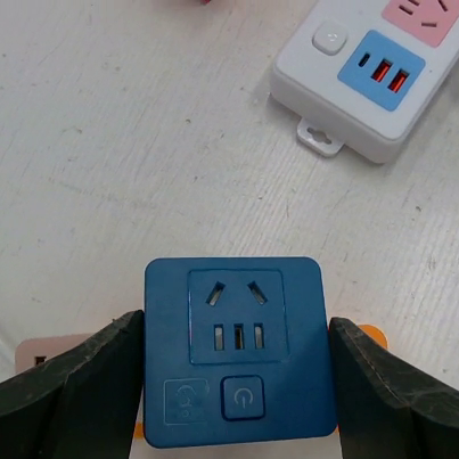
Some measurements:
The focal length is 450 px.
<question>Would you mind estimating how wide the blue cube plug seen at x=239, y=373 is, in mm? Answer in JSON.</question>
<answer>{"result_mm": 57}</answer>
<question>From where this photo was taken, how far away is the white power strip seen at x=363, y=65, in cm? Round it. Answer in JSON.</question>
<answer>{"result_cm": 23}</answer>
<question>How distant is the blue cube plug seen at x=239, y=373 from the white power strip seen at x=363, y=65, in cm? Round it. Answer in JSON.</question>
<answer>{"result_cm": 17}</answer>
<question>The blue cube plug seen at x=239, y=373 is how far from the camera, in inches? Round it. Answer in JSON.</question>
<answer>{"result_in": 5}</answer>
